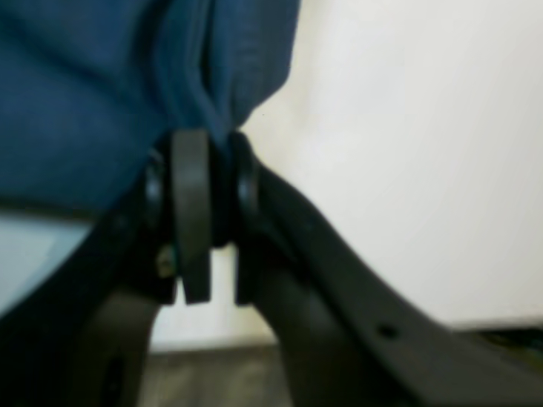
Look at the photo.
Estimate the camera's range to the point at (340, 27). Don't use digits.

fifteen centimetres

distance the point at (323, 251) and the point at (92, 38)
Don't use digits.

eight centimetres

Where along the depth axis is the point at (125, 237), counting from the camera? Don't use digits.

eight centimetres

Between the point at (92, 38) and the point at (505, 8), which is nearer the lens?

the point at (92, 38)

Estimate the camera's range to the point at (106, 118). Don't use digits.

eleven centimetres

